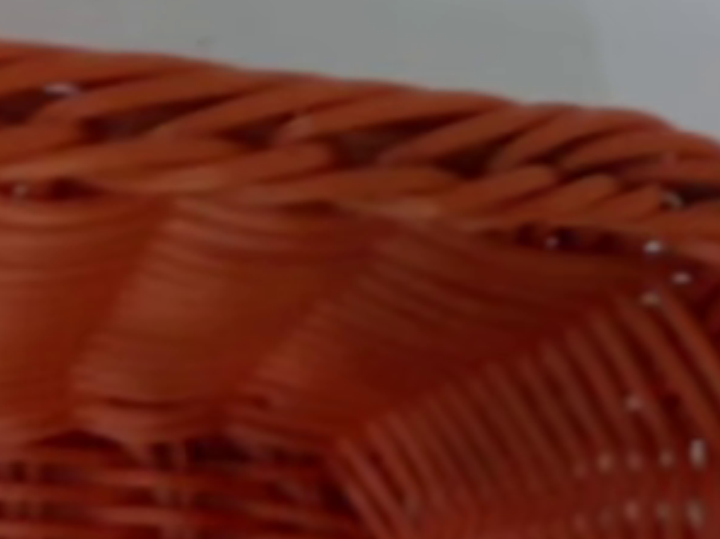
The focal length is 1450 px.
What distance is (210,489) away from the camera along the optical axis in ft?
0.760

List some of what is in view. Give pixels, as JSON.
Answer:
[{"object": "basket", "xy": [169, 138]}]

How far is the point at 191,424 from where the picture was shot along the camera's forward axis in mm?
226

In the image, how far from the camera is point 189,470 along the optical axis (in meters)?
0.231

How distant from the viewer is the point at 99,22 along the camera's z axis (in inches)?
9.60
